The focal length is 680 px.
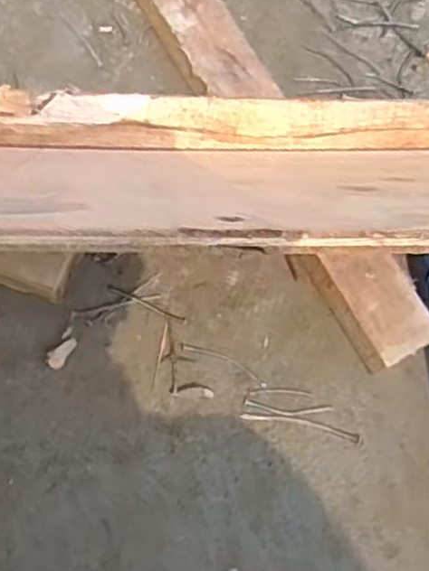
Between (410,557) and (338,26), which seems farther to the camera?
(338,26)

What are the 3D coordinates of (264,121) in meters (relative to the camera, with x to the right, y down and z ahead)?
(0.038, -0.127, 0.543)

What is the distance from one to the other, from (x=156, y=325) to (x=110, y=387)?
0.065 meters

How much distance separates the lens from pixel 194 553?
0.526 m

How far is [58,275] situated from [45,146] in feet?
0.337

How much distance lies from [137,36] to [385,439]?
1.464 feet

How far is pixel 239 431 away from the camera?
1.835ft

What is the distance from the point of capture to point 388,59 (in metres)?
0.705

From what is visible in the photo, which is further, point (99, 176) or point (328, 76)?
point (328, 76)

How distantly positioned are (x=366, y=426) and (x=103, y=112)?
1.080 feet

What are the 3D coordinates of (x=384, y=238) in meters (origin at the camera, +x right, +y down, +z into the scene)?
(0.055, -0.015, 0.230)

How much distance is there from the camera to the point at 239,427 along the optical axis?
56.0 cm

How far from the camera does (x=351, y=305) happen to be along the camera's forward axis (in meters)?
0.569

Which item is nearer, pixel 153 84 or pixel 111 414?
pixel 111 414

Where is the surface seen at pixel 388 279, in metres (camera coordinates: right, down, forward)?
(0.141, -0.004, 0.575)

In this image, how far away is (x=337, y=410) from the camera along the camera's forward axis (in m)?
0.572

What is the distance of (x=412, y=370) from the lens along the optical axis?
59.5 cm

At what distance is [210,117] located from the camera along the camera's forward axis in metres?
0.531

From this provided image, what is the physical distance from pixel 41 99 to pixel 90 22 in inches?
8.35

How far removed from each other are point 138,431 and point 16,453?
3.94 inches

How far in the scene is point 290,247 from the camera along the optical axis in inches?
8.81
